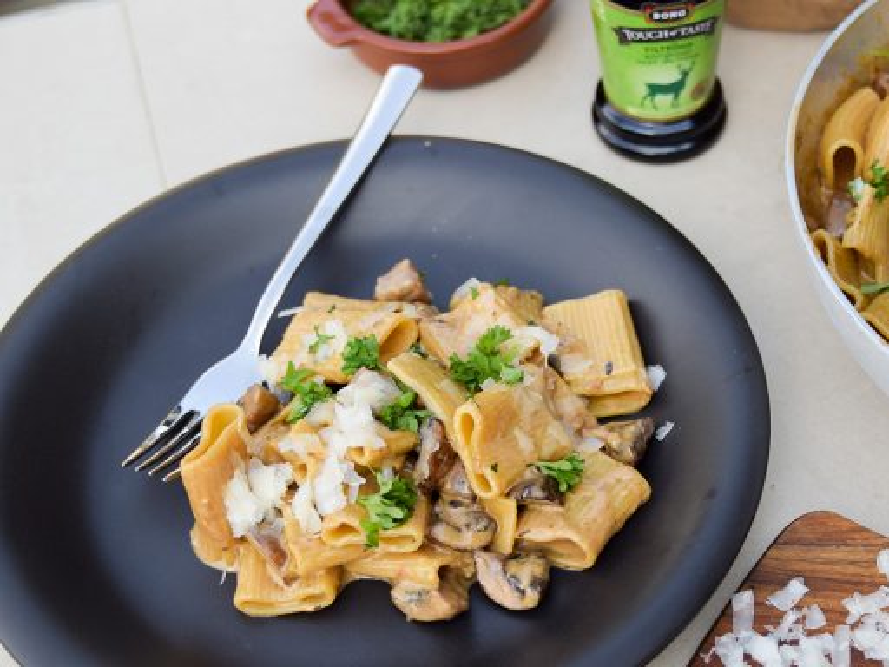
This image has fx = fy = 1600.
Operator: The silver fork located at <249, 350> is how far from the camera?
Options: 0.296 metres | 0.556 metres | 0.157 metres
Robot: 0.556 metres
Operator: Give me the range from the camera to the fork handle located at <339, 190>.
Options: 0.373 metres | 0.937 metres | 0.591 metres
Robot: 0.591 metres
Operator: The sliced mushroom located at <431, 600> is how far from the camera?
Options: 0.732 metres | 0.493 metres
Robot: 0.493 metres
